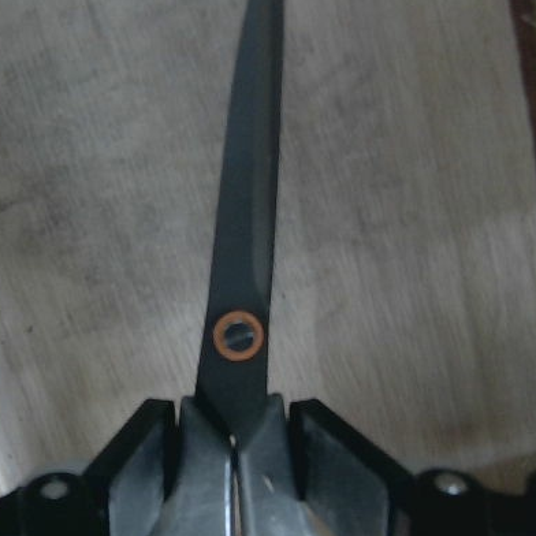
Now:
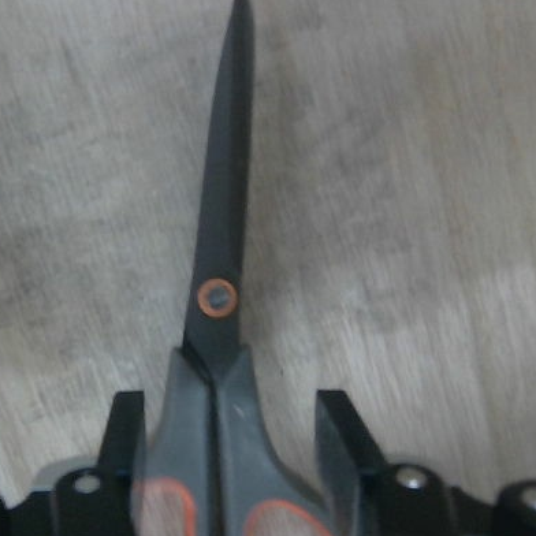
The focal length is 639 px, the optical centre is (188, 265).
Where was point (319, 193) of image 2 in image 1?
[318, 133]
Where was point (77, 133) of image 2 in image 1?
[100, 80]
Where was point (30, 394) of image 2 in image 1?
[60, 315]
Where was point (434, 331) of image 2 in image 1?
[423, 260]
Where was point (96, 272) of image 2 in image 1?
[117, 206]
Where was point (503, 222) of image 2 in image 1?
[488, 159]
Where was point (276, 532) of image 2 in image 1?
hidden
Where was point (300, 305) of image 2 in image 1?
[300, 236]
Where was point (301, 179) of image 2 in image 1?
[302, 120]
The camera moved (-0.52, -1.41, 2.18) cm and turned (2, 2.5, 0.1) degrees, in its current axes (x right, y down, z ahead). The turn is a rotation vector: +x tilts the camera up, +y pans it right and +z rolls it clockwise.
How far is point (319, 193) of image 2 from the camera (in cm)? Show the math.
Match in image 1: (318, 133)
Lens distortion: small
With the camera's turn undone = (318, 133) rotated by (-2, -2.5, -0.1) degrees = (288, 157)
Parallax in y = 157 - 193 = -36 px
Pixels from centre = 157 - 265 = -108 px
Depth = (focal length × move down - pixels from centre × move ahead) / parallax = (639 × (-1.41) - (-108) × 2.18) / (-36) = (-900.99 - (-235.44)) / (-36) = -665.55 / (-36) = 18.5 cm
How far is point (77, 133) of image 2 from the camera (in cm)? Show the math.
Match in image 1: (100, 80)
Lens distortion: small
With the camera's turn undone = (100, 80) rotated by (-2, -2.5, -0.1) degrees = (72, 103)
Parallax in y = 103 - 133 = -30 px
Pixels from centre = 103 - 265 = -162 px
Depth = (focal length × move down - pixels from centre × move ahead) / parallax = (639 × (-1.41) - (-162) × 2.18) / (-30) = (-900.99 - (-353.16)) / (-30) = -547.83 / (-30) = 18.3 cm
